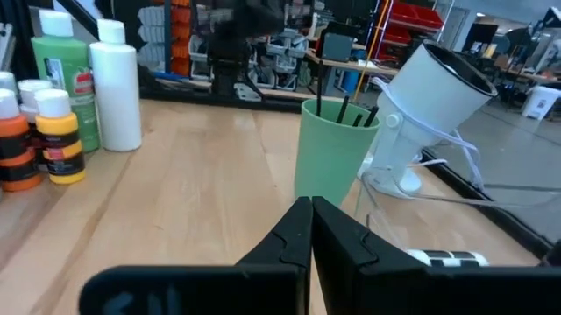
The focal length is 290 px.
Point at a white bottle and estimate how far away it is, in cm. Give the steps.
Pixel: (114, 55)
Edges: (111, 20), (120, 150)
Span in the image = sqrt((120 - 111)^2 + (150 - 20)^2) = 130 px
True span: about 16.2 cm
Distance from the camera = focal length * true span / span in the image = 290 * 16.2 / 130 = 36.1 cm
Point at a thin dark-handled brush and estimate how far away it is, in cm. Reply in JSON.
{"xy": [372, 114], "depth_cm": 30.5}
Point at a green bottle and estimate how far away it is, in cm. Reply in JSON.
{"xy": [61, 52], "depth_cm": 31.0}
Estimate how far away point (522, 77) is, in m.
4.691
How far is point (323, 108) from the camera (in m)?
0.339
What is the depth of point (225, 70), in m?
0.596
